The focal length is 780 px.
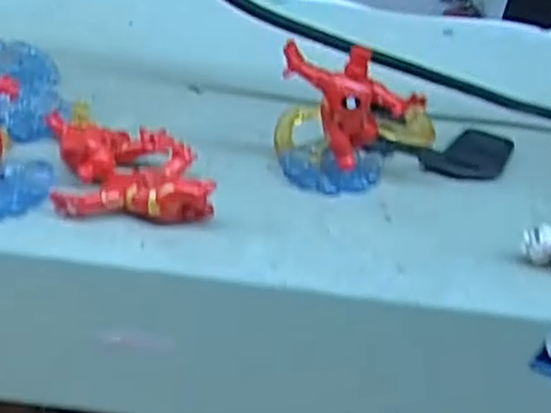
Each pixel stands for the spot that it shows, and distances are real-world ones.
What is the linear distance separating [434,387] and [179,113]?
0.153 m

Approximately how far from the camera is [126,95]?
328 mm

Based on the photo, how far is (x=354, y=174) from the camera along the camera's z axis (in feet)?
0.919

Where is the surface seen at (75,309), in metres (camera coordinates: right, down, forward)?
(-0.060, 0.031, 0.236)

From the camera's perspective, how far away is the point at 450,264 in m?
0.244

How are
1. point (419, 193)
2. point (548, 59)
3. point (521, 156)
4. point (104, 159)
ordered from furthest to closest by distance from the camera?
point (548, 59), point (521, 156), point (419, 193), point (104, 159)

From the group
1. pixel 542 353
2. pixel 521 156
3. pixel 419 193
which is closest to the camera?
pixel 542 353

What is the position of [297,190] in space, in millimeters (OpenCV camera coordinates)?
(8, -5, 273)

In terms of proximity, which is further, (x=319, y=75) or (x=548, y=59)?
(x=548, y=59)

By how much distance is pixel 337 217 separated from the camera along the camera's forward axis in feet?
0.855

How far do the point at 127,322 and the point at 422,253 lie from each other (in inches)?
3.70

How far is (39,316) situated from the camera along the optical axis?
0.782 ft

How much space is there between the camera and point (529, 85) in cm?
40.8

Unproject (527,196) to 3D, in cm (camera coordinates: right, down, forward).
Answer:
(9.5, -0.4, 29.2)

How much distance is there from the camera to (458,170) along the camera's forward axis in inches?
11.81

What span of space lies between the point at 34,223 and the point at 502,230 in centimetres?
15.3

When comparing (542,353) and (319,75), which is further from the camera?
(319,75)

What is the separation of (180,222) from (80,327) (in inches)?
1.72

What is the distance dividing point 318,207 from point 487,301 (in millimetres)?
66

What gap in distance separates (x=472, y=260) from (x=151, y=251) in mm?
100

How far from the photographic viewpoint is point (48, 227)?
0.237 m

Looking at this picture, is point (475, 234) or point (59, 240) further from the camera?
point (475, 234)

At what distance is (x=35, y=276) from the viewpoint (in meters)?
0.233
